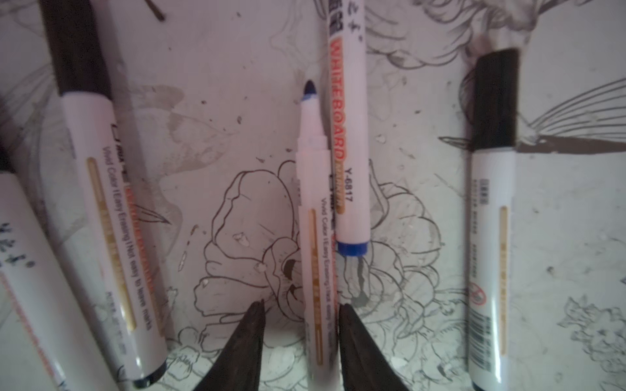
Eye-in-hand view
(1) how far away is the point at (366, 260) from the camera in this shot
(in metres) Leave out the unit.
Solution: 0.098
(2) In the actual world, the point at (164, 212) is how far from the point at (154, 40), in metres? Leave out the unit.
Solution: 0.062
(3) The point at (91, 207) is how far from the uncapped pen at (315, 237), in metres? Leave out the unit.
Solution: 0.079
(4) distance camera the uncapped pen at (315, 237)
(in metres) Leave out the unit.
Solution: 0.083
(5) Tell me how far into the scene the point at (91, 207) sits, measured from the camera. (in metres) Leave out the unit.
Solution: 0.077
